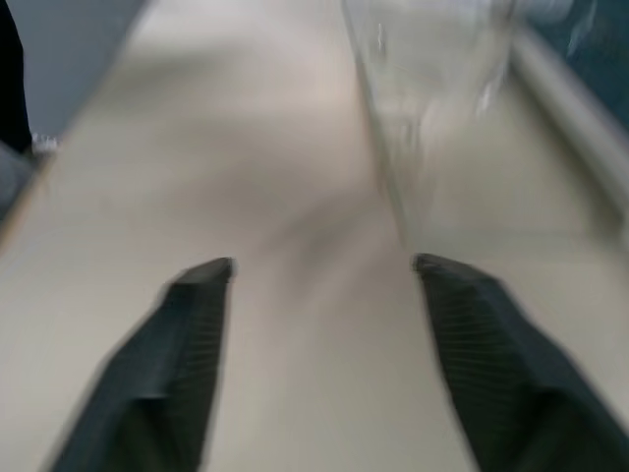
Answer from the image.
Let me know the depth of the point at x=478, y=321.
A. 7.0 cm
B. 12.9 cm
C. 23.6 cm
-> A.
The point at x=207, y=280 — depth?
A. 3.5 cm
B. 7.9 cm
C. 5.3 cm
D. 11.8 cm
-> B.
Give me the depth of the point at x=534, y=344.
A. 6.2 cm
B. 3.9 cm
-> A.
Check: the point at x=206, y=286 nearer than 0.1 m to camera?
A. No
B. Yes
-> B.
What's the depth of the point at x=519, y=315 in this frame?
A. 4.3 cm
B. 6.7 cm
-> B.
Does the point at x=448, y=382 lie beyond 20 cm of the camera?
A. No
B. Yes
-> A.
